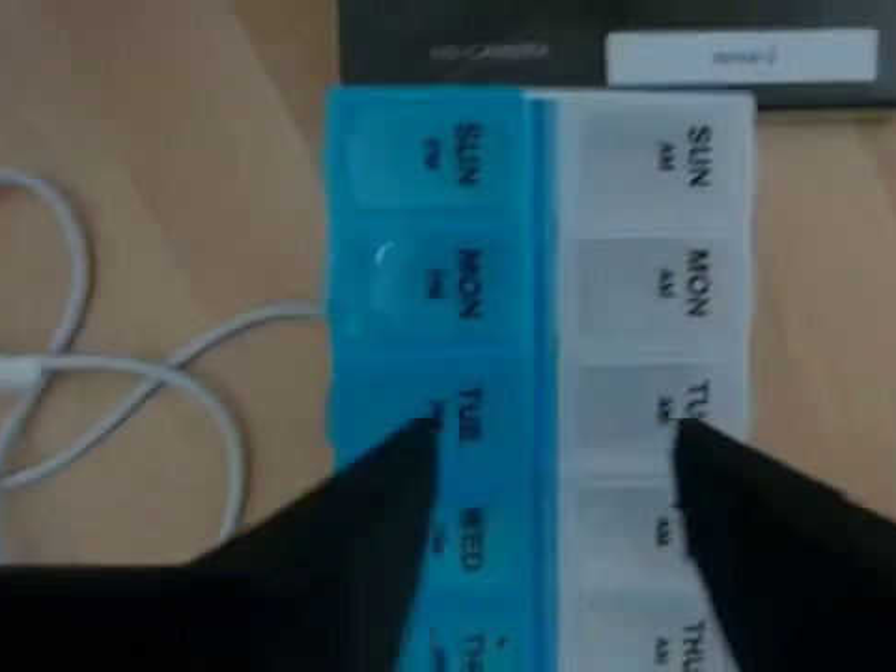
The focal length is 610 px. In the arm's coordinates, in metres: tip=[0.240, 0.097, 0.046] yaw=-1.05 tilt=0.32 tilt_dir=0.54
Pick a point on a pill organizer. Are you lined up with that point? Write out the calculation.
Pill organizer: pixel (491, 279)
Going straight down, the gripper lands at: (534, 400)
Error right in the picture ≈ -0.012 m
Error up in the picture ≈ 0.030 m
Picture right, in the arm's axes = (cos(yaw), sin(yaw)) = (cos(-1.05), sin(-1.05)) = (0.498, -0.867)
Picture up, in the arm's axes = (-sin(yaw), cos(yaw)) = (0.867, 0.498)
Move = error right * picture right + error up * picture up = -0.012 * (0.498, -0.867) + 0.030 * (0.867, 0.498) = (0.020, 0.025) m
Target = tip + move = (0.240, 0.097) + (0.020, 0.025) = (0.260, 0.122) m
Distance to move = sqrt(0.020^2 + 0.025^2) = 0.032 m
Lined up (within 0.02 m)? 0.032 >= 0.02, so no
